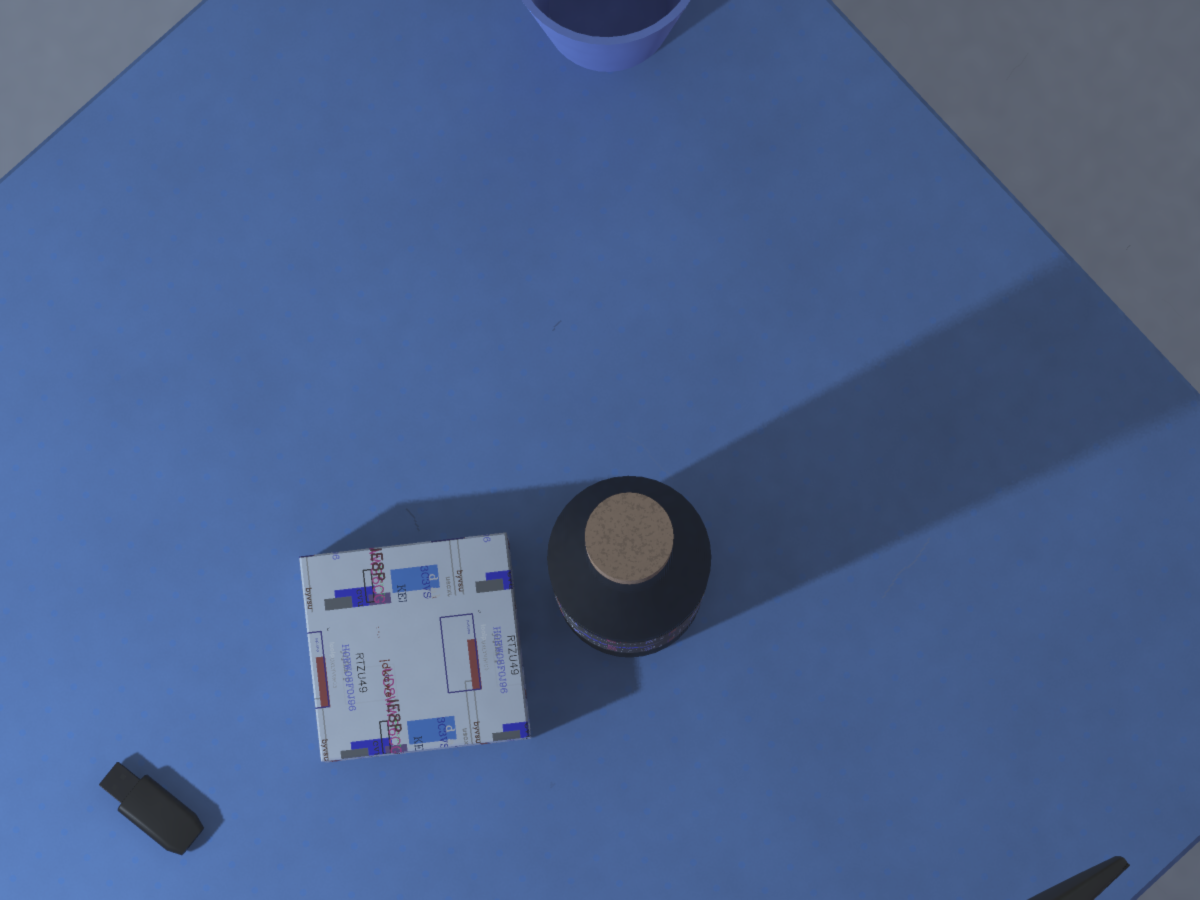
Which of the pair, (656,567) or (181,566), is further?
(181,566)

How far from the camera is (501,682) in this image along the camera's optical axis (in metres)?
1.38

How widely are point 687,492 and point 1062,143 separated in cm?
94.9

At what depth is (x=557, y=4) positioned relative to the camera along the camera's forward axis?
1432mm

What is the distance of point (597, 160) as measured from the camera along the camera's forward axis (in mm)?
1429

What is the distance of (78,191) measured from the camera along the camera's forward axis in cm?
143.0

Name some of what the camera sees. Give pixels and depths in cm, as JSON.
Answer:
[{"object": "bottle", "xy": [629, 565], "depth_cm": 118.0}]

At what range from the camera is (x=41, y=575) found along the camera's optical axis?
1.41m

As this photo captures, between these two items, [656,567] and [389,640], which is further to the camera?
[389,640]

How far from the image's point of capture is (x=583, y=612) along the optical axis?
49.68 inches

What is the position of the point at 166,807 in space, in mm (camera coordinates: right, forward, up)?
(-173, 1395, -143)

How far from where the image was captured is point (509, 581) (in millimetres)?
1384

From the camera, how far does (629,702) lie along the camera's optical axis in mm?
1406

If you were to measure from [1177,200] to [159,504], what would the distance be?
105.6 cm

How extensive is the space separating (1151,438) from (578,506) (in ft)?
0.91

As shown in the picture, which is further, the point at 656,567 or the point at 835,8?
the point at 835,8

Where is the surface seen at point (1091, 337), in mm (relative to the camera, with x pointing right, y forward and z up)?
(200, 1420, 46)

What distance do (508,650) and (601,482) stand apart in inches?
5.20
